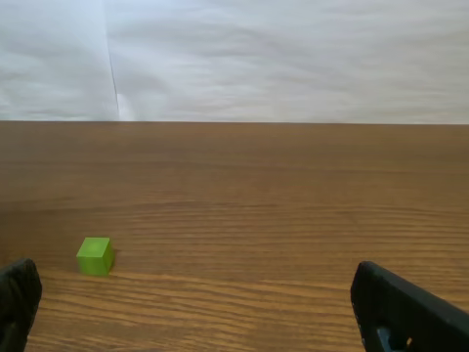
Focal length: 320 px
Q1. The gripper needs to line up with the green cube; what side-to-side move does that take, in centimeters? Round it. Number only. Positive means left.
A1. 10

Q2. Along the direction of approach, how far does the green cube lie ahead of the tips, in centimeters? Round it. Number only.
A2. 16

